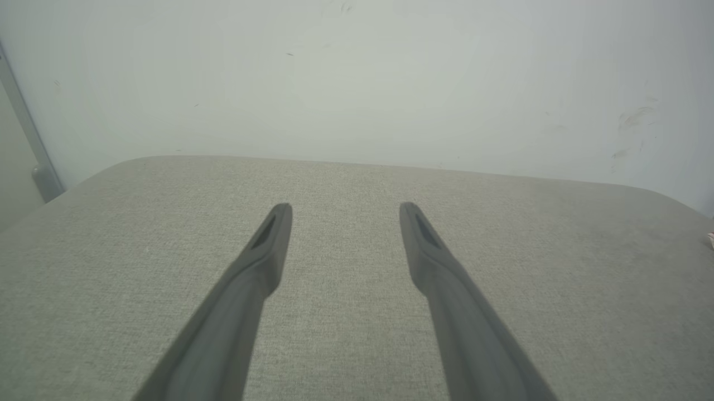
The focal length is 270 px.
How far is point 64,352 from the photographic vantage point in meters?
0.18

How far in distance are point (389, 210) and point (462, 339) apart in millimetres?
300

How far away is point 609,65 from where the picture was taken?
1.939 feet

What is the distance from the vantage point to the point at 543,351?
213 millimetres

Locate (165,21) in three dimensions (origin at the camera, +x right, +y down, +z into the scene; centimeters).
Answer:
(-37.5, -33.3, 52.6)

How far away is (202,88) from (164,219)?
1.300 ft

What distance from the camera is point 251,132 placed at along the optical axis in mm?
640

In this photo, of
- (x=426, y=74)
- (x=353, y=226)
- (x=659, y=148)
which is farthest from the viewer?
(x=659, y=148)

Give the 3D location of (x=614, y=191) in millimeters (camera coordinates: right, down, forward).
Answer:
(479, 3, 488)

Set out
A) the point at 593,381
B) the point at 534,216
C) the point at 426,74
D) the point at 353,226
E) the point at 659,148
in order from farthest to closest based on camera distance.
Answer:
the point at 659,148 > the point at 426,74 > the point at 534,216 > the point at 353,226 > the point at 593,381

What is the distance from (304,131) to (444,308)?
615 mm

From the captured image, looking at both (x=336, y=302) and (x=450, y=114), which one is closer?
(x=336, y=302)

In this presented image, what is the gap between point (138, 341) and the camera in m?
0.19

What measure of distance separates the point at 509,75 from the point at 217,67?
631 millimetres

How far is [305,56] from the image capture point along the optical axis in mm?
566

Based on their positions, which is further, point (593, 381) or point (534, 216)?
point (534, 216)

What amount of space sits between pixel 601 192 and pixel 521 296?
373 millimetres

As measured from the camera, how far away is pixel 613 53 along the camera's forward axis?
0.58 meters

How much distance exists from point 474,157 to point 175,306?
0.68m

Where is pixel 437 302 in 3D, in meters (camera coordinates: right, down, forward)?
(0.021, 0.029, 0.071)

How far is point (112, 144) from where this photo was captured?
64.7 cm

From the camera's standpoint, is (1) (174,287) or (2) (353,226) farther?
(2) (353,226)

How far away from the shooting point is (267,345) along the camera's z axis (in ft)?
0.65
